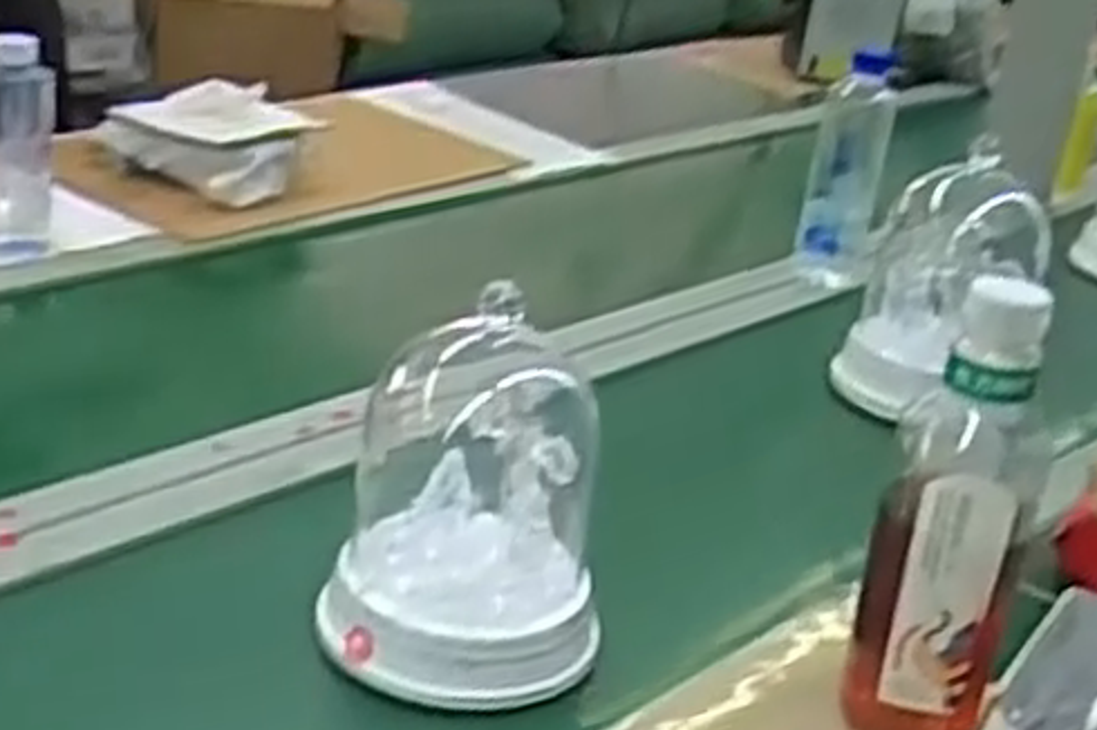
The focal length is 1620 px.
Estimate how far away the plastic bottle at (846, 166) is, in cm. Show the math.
Edge pixels: (872, 47), (822, 286)
Actual size: about 23.2 cm
Size in the image = sqrt((872 - 822)^2 + (286 - 47)^2) = 244 px
Distance = focal length * actual size / size in the image = 1620 * 23.2 / 244 = 154.0 cm
